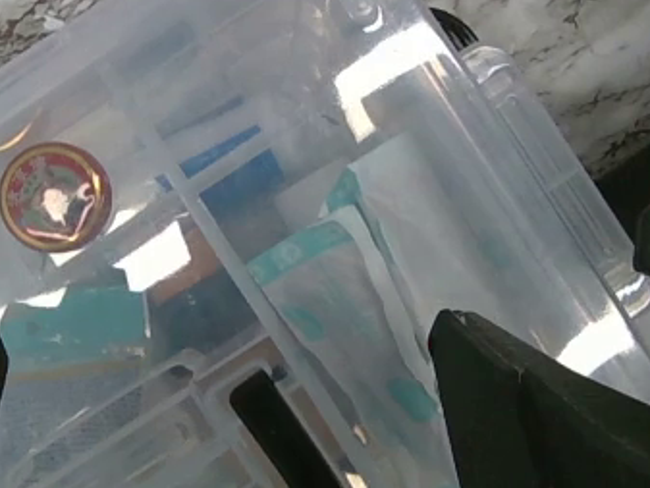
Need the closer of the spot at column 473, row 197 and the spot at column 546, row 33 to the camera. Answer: The spot at column 473, row 197
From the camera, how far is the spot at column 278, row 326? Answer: Roughly 6.4 in
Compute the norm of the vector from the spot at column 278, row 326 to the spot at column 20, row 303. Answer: Roughly 2.2 in
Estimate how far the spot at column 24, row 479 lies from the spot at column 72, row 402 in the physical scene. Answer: Roughly 0.7 in
